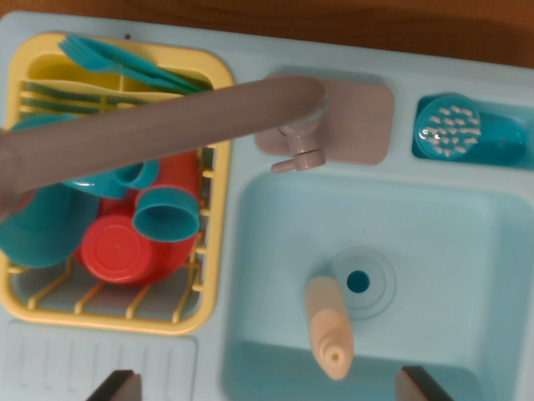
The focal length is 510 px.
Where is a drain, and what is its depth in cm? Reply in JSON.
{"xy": [362, 271], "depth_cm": 40.5}
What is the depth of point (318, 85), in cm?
20.2
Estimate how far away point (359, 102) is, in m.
0.313
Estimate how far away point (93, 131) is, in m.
0.154
